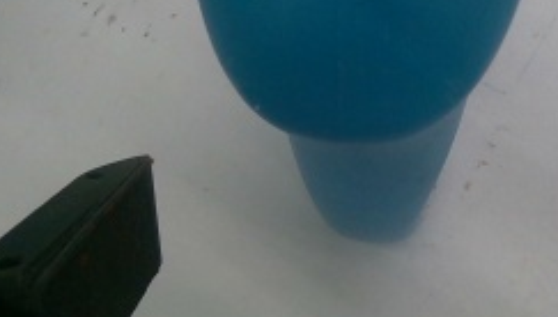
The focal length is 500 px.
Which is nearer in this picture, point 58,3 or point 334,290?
point 334,290

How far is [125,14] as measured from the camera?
0.28m

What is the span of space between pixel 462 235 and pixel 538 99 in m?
0.07

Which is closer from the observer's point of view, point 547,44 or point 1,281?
point 1,281

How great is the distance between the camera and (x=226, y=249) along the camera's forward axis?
0.24m

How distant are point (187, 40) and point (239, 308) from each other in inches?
5.47

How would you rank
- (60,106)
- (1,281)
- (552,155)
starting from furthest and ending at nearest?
(60,106)
(552,155)
(1,281)

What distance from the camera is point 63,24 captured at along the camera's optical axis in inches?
11.28

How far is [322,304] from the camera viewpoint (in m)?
0.22

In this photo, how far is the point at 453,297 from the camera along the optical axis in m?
0.21

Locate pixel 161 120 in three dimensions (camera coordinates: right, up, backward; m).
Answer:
(-0.059, 0.019, -0.261)

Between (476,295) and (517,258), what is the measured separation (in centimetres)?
2.4

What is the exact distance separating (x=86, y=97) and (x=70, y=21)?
1.84 inches

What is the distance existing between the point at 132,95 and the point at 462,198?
0.569ft

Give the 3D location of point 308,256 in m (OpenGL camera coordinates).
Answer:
(0.014, -0.044, -0.227)

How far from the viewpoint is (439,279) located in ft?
0.69

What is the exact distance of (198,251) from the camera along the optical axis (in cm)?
24.0

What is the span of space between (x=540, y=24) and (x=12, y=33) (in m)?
0.28

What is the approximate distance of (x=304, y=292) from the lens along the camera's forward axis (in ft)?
0.73

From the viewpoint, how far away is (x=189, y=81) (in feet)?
0.86

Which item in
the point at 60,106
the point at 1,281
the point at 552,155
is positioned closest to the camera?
the point at 1,281

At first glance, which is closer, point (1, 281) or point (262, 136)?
point (1, 281)

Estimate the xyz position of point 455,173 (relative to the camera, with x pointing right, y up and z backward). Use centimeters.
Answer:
(8.1, -0.7, -22.2)
